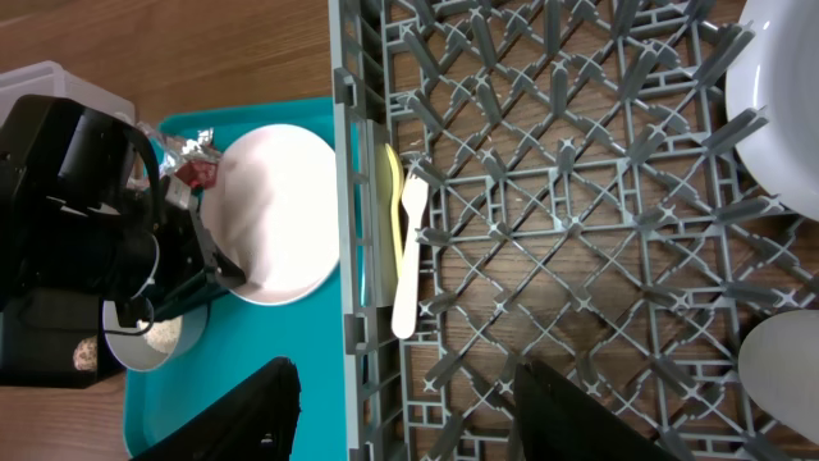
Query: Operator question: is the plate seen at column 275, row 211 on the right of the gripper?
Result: no
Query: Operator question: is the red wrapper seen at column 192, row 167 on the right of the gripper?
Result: no
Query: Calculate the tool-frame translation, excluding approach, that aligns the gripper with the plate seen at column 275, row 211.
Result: left: 142 mm; down: 97 mm
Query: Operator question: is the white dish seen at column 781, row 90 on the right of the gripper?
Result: yes
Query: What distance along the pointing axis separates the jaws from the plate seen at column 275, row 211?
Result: 340 mm
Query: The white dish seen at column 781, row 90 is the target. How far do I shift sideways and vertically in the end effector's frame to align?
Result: right: 248 mm; up: 41 mm
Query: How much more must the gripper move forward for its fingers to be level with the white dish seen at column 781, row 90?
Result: 217 mm
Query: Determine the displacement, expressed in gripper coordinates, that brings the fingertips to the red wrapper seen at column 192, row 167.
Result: left: 231 mm; down: 53 mm; forward: 356 mm
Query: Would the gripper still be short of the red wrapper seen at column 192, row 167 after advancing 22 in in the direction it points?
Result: no
